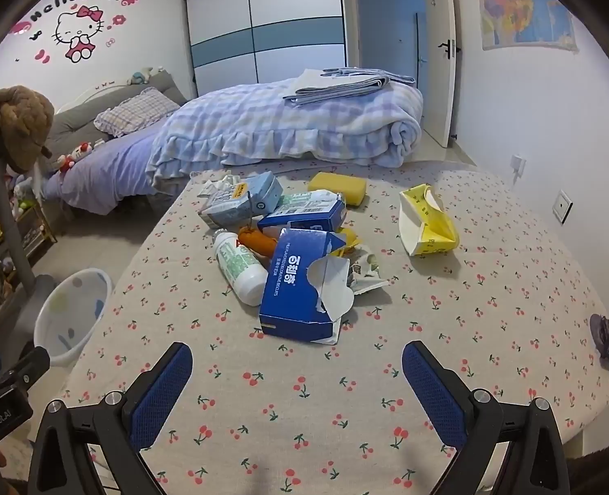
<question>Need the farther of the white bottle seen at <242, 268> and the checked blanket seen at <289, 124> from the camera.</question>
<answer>checked blanket</answer>
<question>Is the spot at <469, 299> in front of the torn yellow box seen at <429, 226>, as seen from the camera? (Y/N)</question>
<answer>Y.</answer>
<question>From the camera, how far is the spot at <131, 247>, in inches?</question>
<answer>34.7</answer>
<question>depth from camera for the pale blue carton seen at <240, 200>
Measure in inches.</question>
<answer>12.3</answer>
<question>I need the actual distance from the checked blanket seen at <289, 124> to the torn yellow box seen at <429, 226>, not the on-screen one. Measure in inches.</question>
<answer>13.1</answer>
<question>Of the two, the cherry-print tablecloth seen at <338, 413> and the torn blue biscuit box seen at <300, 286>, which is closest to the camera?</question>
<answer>cherry-print tablecloth</answer>
